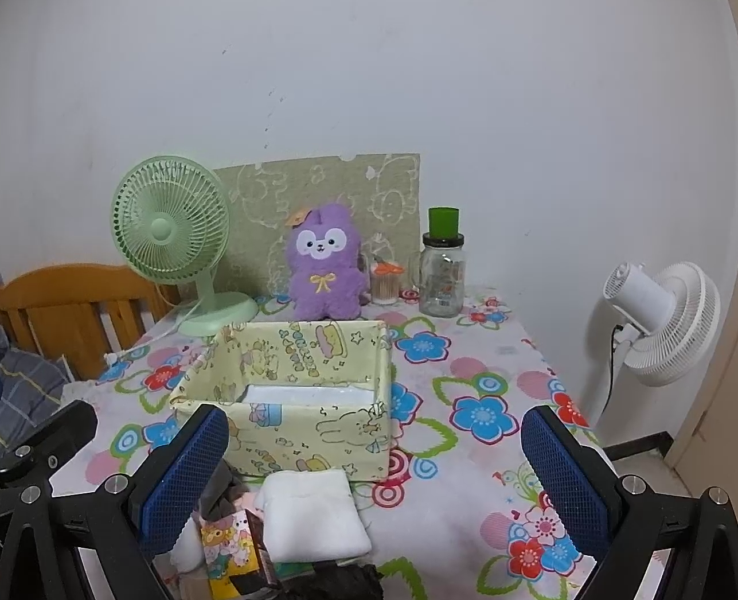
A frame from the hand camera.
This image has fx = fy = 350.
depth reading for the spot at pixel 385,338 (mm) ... 366
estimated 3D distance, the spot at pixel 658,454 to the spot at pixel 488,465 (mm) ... 1319
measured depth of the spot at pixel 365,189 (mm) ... 674
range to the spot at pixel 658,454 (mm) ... 966
